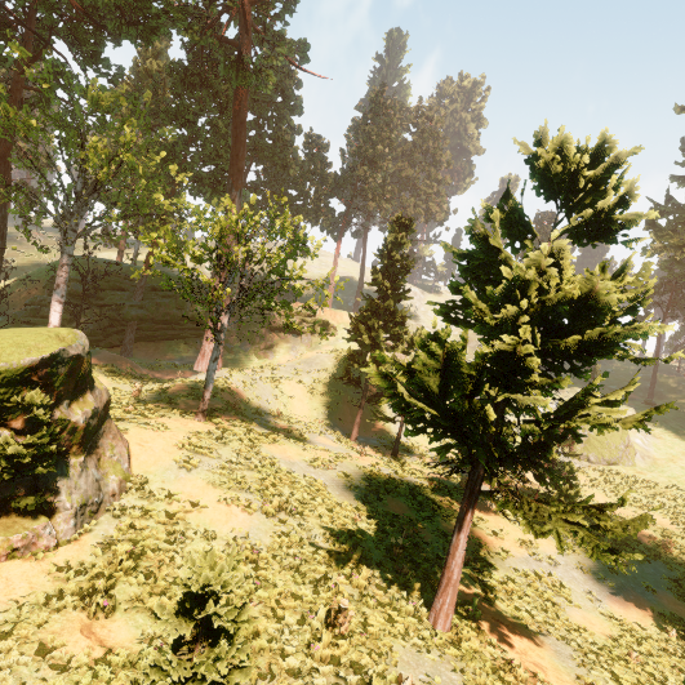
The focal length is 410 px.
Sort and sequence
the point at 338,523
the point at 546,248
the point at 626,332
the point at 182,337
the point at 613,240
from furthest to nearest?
the point at 182,337 → the point at 338,523 → the point at 613,240 → the point at 546,248 → the point at 626,332

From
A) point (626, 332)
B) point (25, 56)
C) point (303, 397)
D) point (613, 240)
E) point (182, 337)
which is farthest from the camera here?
point (182, 337)

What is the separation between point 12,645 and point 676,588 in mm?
24637

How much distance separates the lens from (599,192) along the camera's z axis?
10723mm

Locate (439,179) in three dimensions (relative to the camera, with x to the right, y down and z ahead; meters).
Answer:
(15.33, -25.38, 65.10)

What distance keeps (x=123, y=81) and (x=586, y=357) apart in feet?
207

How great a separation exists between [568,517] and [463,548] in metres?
2.83

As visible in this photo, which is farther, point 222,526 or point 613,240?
point 222,526

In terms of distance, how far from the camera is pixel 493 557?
16.0 meters

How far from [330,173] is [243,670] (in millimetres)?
59261

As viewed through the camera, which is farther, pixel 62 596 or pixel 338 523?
pixel 338 523

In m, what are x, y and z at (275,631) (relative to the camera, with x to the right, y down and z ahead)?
(-1.50, 6.56, 9.18)

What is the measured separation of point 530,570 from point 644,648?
13.6 ft

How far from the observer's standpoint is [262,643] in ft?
28.7

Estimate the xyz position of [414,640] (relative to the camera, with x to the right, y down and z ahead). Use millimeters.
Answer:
(1770, 7255, 9627)

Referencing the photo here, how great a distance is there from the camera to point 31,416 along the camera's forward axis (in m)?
10.0

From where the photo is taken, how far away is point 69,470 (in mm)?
11013

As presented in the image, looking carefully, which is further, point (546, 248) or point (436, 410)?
point (436, 410)

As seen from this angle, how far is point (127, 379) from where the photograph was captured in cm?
2618

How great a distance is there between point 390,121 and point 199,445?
5325cm

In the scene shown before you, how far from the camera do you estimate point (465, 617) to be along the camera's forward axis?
1153 centimetres

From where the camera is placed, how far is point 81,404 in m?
11.9

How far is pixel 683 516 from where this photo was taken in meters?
24.9
